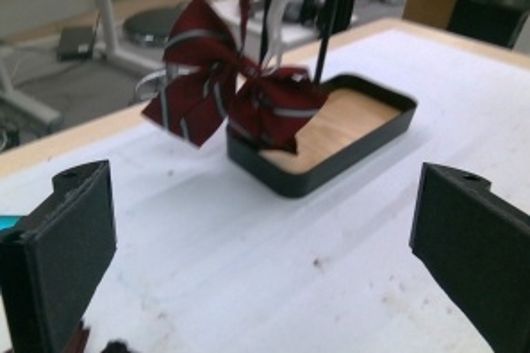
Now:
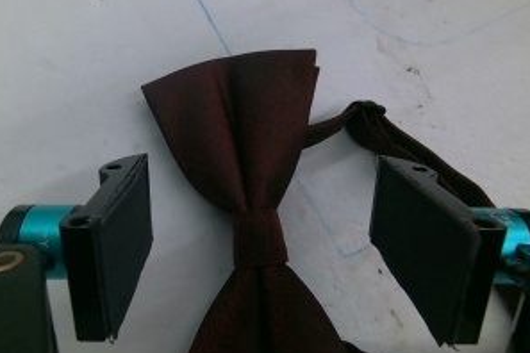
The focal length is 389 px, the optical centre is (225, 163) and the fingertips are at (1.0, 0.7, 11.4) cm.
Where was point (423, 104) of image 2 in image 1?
[169, 335]
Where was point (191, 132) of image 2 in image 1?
out of view
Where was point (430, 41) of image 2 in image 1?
[174, 297]
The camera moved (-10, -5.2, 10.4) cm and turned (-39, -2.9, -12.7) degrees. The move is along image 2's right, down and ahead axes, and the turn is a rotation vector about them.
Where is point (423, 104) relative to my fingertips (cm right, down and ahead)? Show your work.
In image 1: (169, 335)
Lens distortion: small
With the camera's turn undone = (169, 335) rotated by (39, 2.9, 12.7) degrees = (186, 46)
Shift in x = 186 - 423 = -237 px
Pixels from centre = 186 - 225 = -39 px
Depth = (focal length * move right - pixels from centre * move ahead) / shift = (389 * (-10) - (-39) * 10.4) / (-237) = (-3890 - (-405.6)) / (-237) = -3484.4 / (-237) = 14.7 cm
Right of the camera = (x - centre x) * depth / focal length = (423 - 225) * 14.7 / 389 = 7.5 cm
Down from the camera = (y - centre y) * depth / focal length = (104 - 163) * 14.7 / 389 = -2.2 cm
From the fingertips = (right, down, depth) - fingertips = (7.5, -2.2, 14.7) - (1.0, 0.7, 11.4) = (6.5, -2.9, 3.3) cm
Would the fingertips close on that exact spot? no
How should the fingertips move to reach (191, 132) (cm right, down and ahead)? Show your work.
In image 1: out of view, so can't triangulate
Depth by eye ≈ 10.4 cm
Right of the camera = (x - centre x) * depth / focal length = (191 - 225) * 10.4 / 389 = -0.9 cm
Down from the camera = (y - centre y) * depth / focal length = (132 - 163) * 10.4 / 389 = -0.8 cm
From the fingertips = (right, down, depth) - fingertips = (-0.9, -0.8, 10.4) - (1.0, 0.7, 11.4) = (-1.9, -1.5, -1.0) cm
Would the fingertips close on that exact spot? maybe
